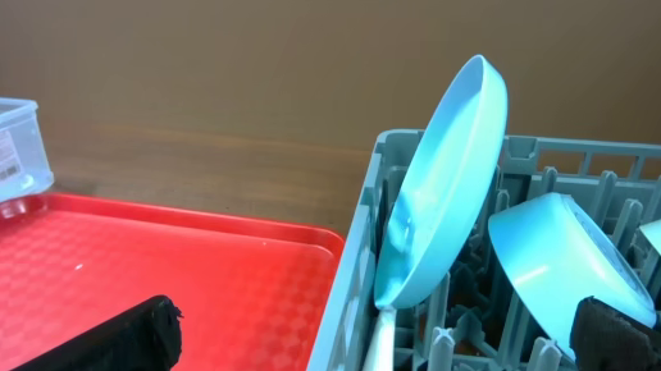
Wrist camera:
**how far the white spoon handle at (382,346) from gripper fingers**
7.2 inches

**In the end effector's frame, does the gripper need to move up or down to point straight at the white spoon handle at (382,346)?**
down

